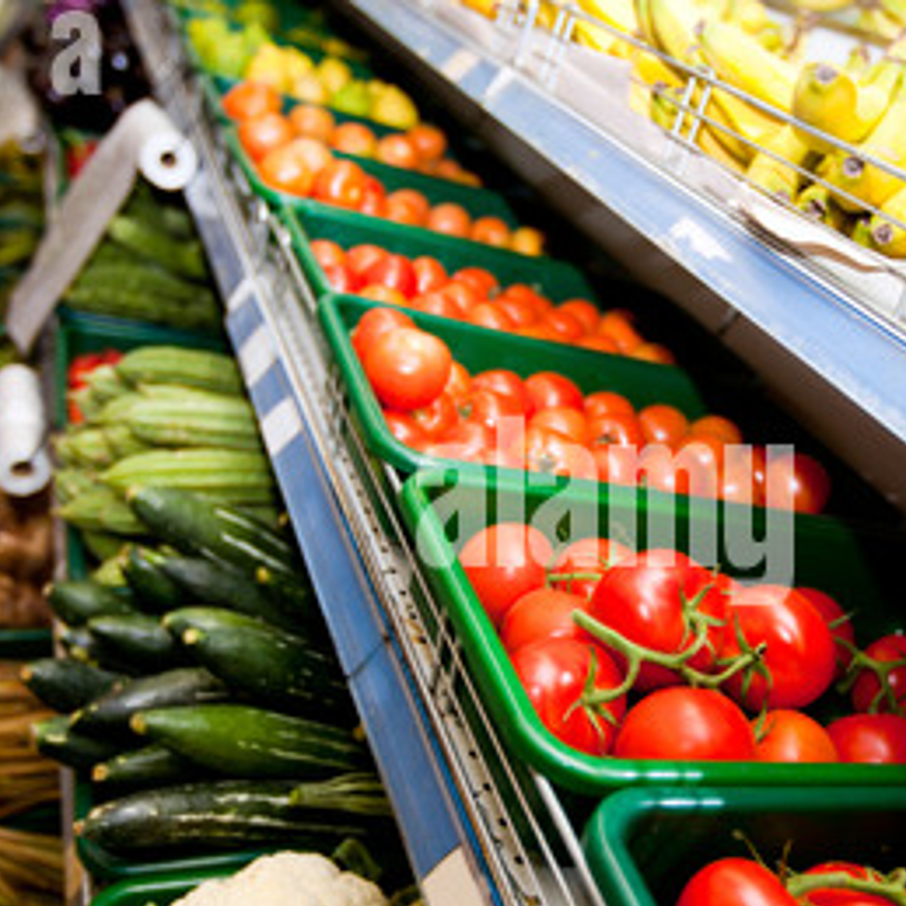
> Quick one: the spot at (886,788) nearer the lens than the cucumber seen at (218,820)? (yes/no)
yes
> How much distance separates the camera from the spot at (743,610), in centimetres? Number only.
63.6
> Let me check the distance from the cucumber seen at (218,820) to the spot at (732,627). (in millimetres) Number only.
388
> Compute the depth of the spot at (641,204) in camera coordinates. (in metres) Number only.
0.689
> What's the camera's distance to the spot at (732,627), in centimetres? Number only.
62.1
